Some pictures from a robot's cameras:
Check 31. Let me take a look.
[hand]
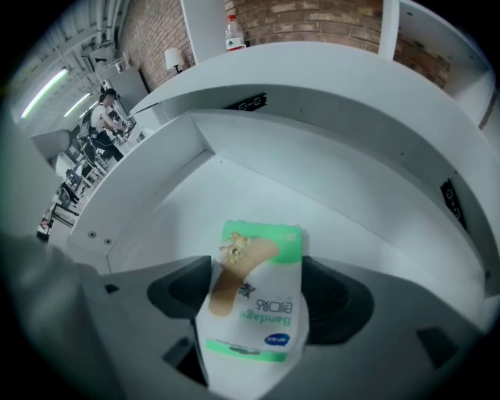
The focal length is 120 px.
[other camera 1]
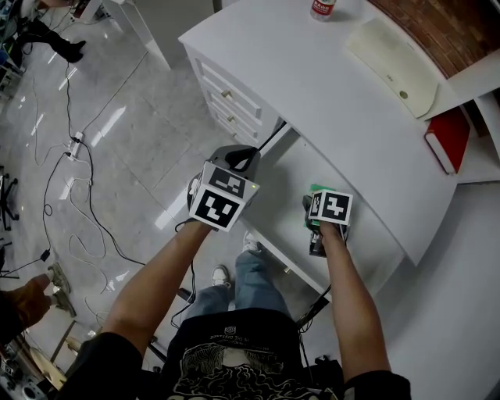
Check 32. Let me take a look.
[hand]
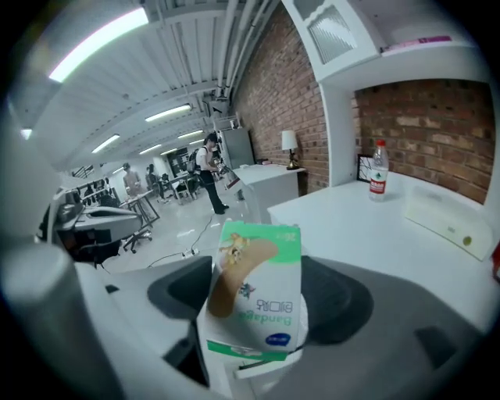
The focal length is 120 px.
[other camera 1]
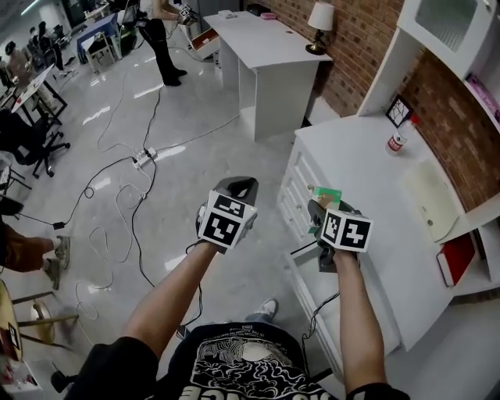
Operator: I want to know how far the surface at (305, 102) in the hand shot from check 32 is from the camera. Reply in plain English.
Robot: The depth is 0.798 meters.
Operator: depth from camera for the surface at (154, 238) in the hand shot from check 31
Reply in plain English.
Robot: Looks like 0.128 meters.
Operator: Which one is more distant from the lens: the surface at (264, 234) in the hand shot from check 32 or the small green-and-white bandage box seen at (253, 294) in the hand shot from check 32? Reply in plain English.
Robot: The surface at (264, 234) in the hand shot from check 32 is further.
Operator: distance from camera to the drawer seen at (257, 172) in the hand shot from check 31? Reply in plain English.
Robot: I'd say 0.167 meters.
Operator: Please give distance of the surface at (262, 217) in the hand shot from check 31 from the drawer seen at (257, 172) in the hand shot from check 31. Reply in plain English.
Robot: Somewhere around 0.069 meters.
